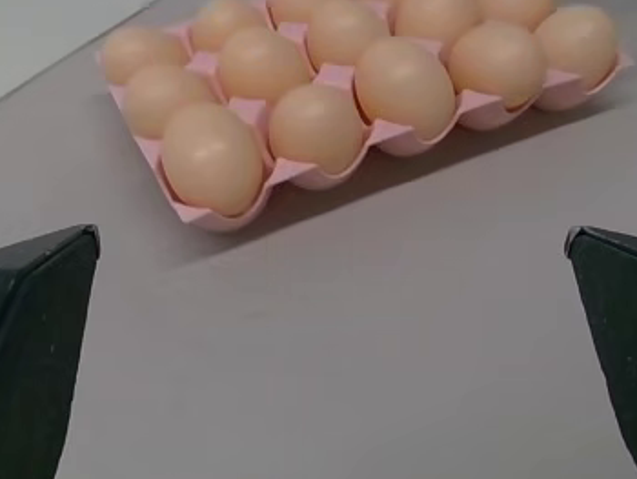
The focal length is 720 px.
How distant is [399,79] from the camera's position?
0.29 m

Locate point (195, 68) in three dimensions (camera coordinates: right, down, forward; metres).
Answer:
(-0.057, -0.079, 0.325)

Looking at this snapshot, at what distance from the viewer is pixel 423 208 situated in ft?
1.00

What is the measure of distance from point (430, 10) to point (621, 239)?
266 millimetres

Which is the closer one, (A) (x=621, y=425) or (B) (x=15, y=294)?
(B) (x=15, y=294)

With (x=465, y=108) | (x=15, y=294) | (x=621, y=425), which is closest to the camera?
(x=15, y=294)

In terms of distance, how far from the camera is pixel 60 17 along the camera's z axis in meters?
0.43

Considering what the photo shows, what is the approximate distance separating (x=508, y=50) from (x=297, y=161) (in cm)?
10.3

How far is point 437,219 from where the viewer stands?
30.1 cm

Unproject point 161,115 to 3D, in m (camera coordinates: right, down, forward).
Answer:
(-0.066, -0.052, 0.297)

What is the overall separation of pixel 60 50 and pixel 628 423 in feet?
1.26

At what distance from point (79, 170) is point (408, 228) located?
6.00 inches

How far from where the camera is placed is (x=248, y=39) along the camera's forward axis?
1.036 feet

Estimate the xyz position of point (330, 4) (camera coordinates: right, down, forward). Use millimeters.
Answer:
(5, -110, 334)

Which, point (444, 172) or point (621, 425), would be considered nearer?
point (621, 425)

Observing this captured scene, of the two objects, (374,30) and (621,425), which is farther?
(374,30)

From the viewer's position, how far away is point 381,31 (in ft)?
1.09

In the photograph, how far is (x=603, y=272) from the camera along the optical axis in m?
0.10

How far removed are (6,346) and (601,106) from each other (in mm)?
342

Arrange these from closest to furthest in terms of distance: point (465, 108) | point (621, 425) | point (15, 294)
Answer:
point (15, 294) < point (621, 425) < point (465, 108)

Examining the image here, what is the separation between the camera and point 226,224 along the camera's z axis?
278 mm

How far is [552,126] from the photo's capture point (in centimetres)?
34.5

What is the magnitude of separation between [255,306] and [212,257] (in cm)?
3.3
